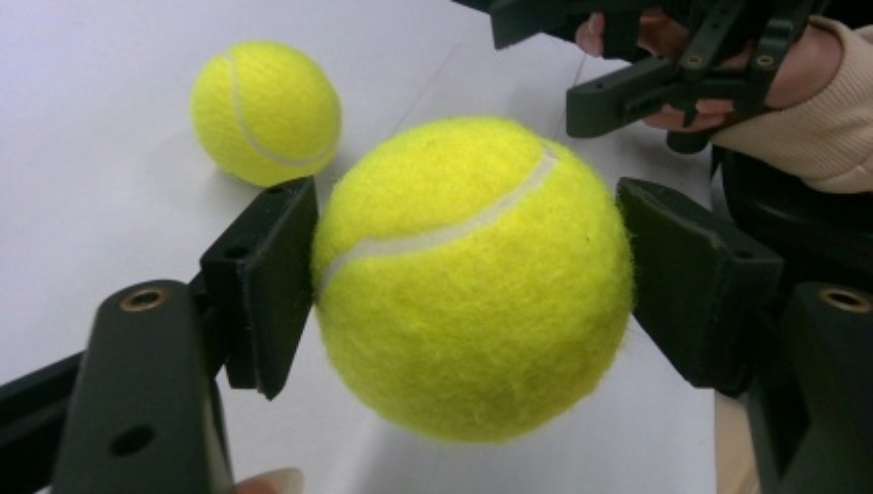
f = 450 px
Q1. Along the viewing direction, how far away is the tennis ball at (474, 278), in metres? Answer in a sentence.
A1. The tennis ball at (474, 278) is at a depth of 0.072 metres.

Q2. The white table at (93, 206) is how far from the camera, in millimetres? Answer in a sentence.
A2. The estimated depth of the white table at (93, 206) from the camera is 206 millimetres.

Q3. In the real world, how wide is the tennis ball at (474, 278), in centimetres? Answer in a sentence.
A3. The true width of the tennis ball at (474, 278) is 6.2 centimetres.

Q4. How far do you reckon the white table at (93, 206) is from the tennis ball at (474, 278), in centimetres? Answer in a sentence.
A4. Measured in 3D, the distance from the white table at (93, 206) to the tennis ball at (474, 278) is 21.4 centimetres.

